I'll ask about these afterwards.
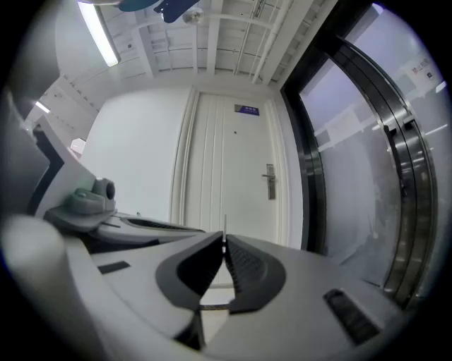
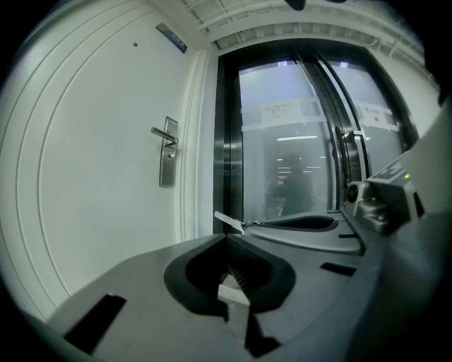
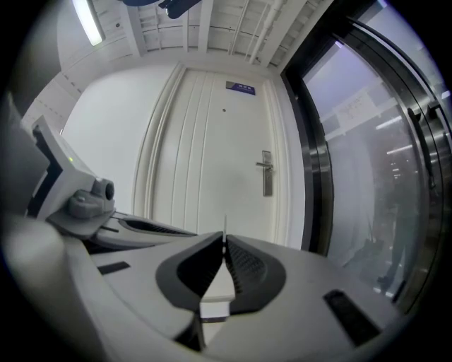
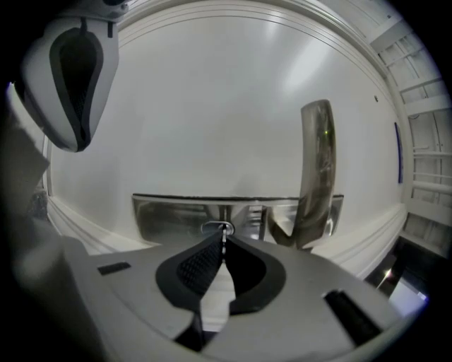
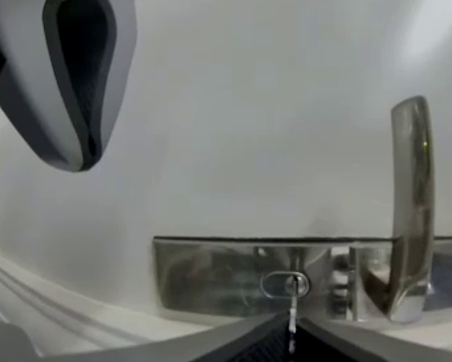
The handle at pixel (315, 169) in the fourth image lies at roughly 5.7 cm from the camera.
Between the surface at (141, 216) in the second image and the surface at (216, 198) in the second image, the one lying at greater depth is the surface at (216, 198) in the second image.
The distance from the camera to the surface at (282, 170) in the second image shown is 65.6 cm.
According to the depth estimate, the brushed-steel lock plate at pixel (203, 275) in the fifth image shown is 15.9 cm from the camera.
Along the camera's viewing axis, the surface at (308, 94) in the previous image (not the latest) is 10.8 cm out.
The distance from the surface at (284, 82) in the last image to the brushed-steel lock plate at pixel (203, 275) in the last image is 18.0 cm.
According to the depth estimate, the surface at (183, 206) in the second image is 48.7 cm from the camera.
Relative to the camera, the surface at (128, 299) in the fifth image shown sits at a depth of 19.4 cm.
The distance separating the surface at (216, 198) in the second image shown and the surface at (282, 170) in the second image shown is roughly 48.3 cm.
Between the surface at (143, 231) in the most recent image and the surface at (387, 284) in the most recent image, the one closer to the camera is the surface at (387, 284) in the most recent image.
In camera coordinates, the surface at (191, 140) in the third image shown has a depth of 65.0 cm.
